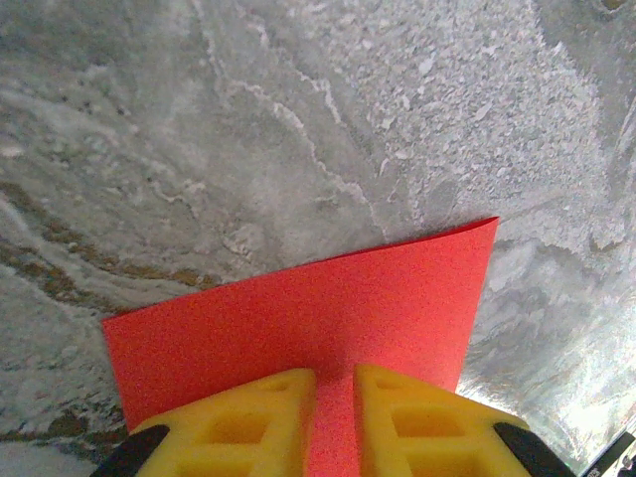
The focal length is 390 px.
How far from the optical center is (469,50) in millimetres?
81

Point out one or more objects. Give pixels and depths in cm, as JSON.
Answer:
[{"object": "paper", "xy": [328, 298], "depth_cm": 8.4}]

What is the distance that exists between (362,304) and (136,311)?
48 mm

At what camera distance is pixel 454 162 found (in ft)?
0.30

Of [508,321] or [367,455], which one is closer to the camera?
[367,455]

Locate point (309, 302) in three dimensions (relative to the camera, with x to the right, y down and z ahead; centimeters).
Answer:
(-0.3, 1.3, 8.1)

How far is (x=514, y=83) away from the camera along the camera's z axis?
94 millimetres

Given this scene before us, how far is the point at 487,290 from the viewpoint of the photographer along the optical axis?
0.12 m

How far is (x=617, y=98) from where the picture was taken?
0.413ft

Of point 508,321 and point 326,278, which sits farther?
point 508,321

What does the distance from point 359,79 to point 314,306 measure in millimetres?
45

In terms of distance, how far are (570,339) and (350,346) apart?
0.509ft

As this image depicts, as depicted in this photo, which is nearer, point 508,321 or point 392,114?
point 392,114

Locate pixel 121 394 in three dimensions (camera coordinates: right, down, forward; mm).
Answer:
(-34, 26, 65)

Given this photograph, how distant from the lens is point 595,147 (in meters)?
0.13

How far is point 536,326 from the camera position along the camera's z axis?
0.16m

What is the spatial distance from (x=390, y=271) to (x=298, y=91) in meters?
0.05

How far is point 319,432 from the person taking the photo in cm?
10.1
